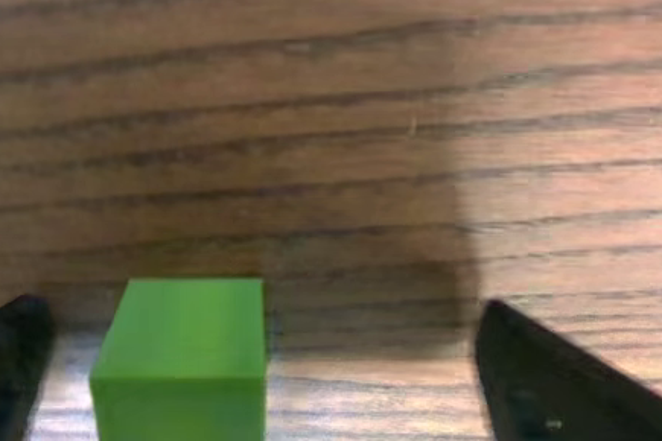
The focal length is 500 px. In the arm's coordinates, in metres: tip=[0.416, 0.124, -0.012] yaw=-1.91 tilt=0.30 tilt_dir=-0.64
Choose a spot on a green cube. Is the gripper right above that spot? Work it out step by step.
Green cube: at (180, 356)
Going straight down, the gripper lands at: (262, 319)
Offset right in the picture ~ -0.012 m
Offset up in the picture ~ 0.008 m, ignoring height (the point only appears below the landing spot because of the viewpoint)
Picture right, in the arm's axes = (cos(yaw), sin(yaw)) = (cos(-1.91), sin(-1.91)) = (-0.333, -0.943)
Picture up, in the arm's axes = (-sin(yaw), cos(yaw)) = (0.943, -0.333)
Move = offset right * picture right + offset up * picture up = -0.012 * (-0.333, -0.943) + 0.008 * (0.943, -0.333) = (0.012, 0.009) m
New position = tip + move = (0.416, 0.124) + (0.012, 0.009) = (0.428, 0.133) m
Distance to move = sqrt(0.012**2 + 0.009**2) = 0.015 m
Lined up (within 0.02 m)? 0.015 < 0.02, so yes
